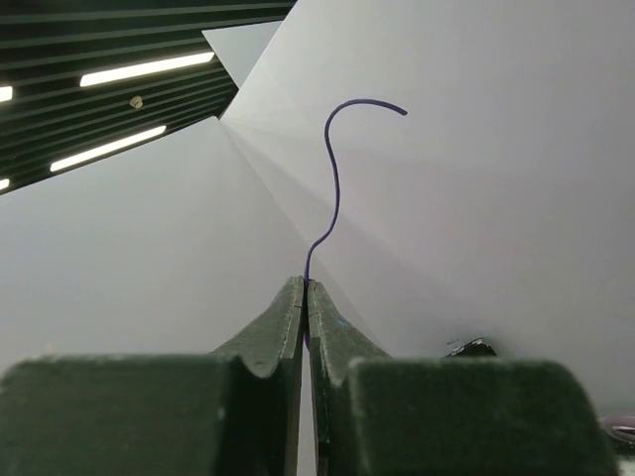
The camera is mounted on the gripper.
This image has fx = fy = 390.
the surface at (65,36) range from camera:
1.950 m
the surface at (53,282) camera range:
0.639 m
sensor-to-surface at (96,139) distance:
3.176 m
the surface at (337,50) depth estimate:
0.650 m
measured depth of the surface at (254,37):
1.236 m
the surface at (474,261) camera distance:
0.734 m
estimated depth of the surface at (275,274):
0.922 m
